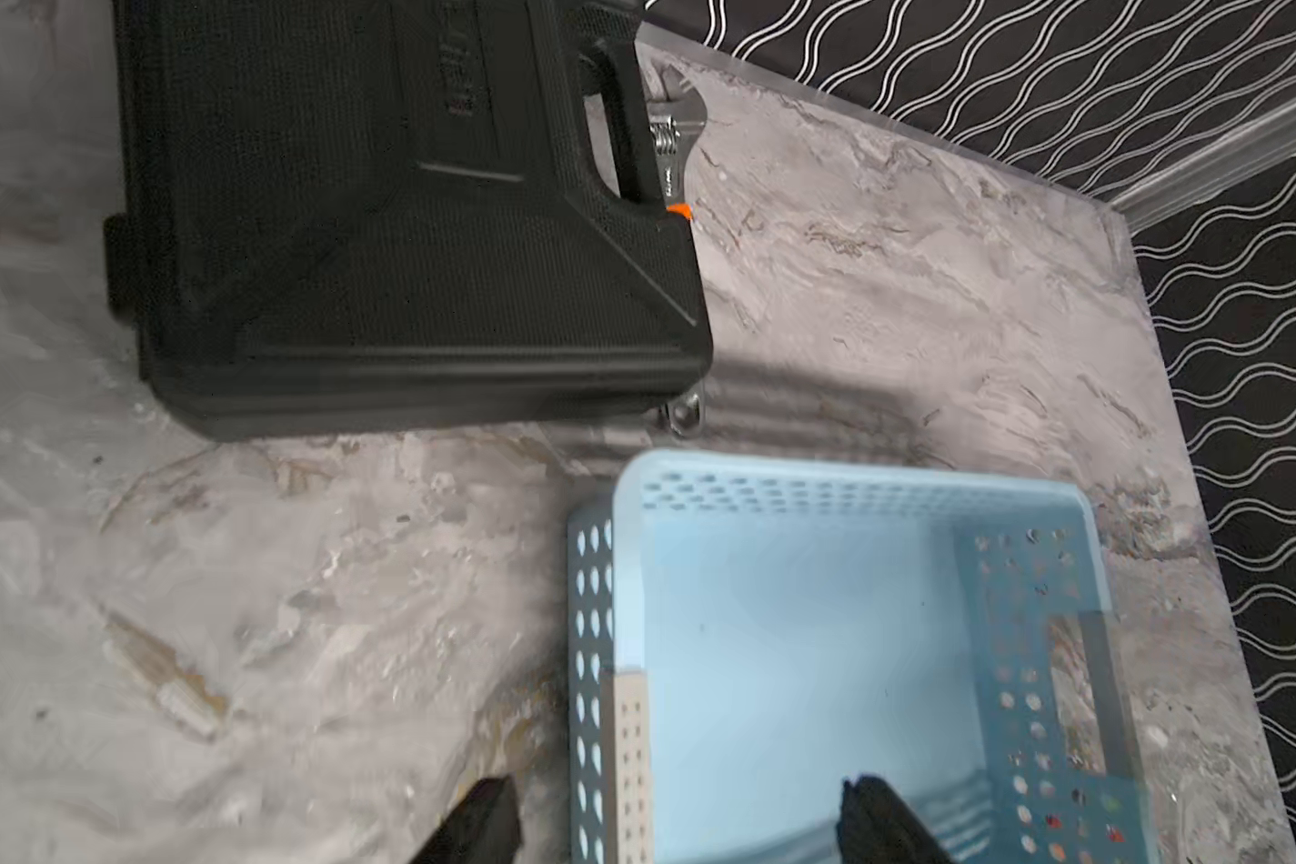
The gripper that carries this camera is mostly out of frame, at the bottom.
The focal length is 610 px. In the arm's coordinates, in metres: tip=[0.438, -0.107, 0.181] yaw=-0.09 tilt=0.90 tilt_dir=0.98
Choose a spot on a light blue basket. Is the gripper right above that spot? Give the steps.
Light blue basket: at (828, 623)
Going straight down, the gripper lands at: (461, 737)
Error right in the picture ~ 0.190 m
Error up in the picture ~ 0.046 m
Picture right, in the arm's axes = (cos(yaw), sin(yaw)) = (cos(-0.09), sin(-0.09)) = (0.996, -0.090)
Picture up, in the arm's axes = (-sin(yaw), cos(yaw)) = (0.090, 0.996)
Move = error right * picture right + error up * picture up = 0.190 * (0.996, -0.090) + 0.046 * (0.090, 0.996) = (0.193, 0.029) m
New position = tip + move = (0.438, -0.107) + (0.193, 0.029) = (0.631, -0.078) m
Length of the move = sqrt(0.193**2 + 0.029**2) = 0.195 m
Lined up (within 0.02 m)? 0.195 >= 0.02, so no
